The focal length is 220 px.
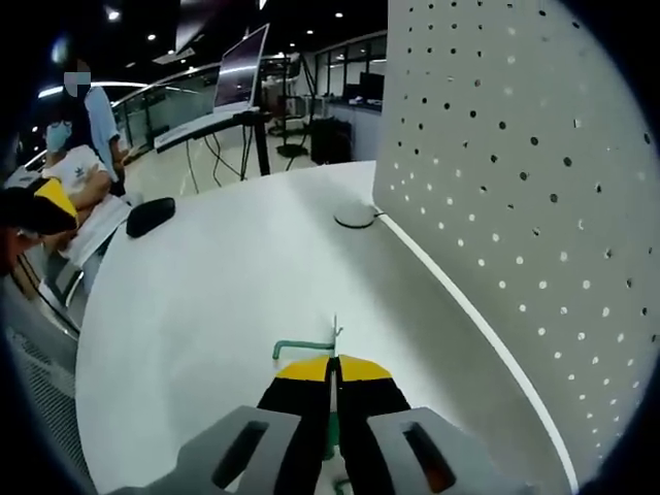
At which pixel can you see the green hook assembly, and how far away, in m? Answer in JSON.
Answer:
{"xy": [306, 344], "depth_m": 0.147}

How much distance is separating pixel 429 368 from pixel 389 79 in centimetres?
26.6

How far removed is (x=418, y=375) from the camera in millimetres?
130

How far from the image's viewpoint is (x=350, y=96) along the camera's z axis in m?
2.077

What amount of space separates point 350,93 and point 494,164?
2.686 m

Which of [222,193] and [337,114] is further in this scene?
[337,114]

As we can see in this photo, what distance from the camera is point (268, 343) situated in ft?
0.482

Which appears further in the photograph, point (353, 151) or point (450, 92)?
point (353, 151)

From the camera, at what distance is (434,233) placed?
0.619 feet

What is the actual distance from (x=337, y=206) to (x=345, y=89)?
8.479 feet

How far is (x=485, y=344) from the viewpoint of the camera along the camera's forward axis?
0.142 metres

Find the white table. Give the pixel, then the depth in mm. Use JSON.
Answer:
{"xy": [206, 299], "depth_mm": 171}

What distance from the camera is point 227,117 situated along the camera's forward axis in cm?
38.5

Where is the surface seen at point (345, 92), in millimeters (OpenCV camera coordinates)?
(148, -1931, 2052)

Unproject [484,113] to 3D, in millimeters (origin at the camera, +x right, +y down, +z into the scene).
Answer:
(104, -98, 99)

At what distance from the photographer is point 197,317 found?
6.16 inches

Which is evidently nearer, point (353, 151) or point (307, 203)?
point (307, 203)

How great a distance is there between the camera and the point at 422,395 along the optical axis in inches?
4.66

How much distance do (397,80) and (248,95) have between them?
41.6 centimetres

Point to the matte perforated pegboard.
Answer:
[536, 206]
